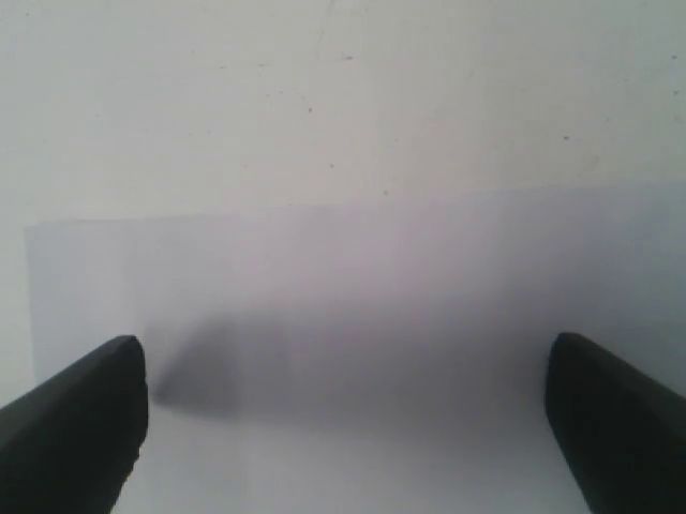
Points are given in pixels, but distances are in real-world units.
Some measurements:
1. How much distance lies between the spot at 168,41 and the spot at 276,361, point to point?
Somewhere around 8.9 centimeters.
2. what's the real distance the spot at 63,248 to the spot at 524,48
I'd say 13.1 centimeters.
3. How far away from the viewer does the spot at 524,48 sit?
Around 13.7 centimeters.
4. Distance, the spot at 404,170 to the spot at 557,291?
That's roughly 4.8 centimeters.
5. Tell me how far into the scene the spot at 404,170 sits, measured from the camera.
13.8 centimeters.
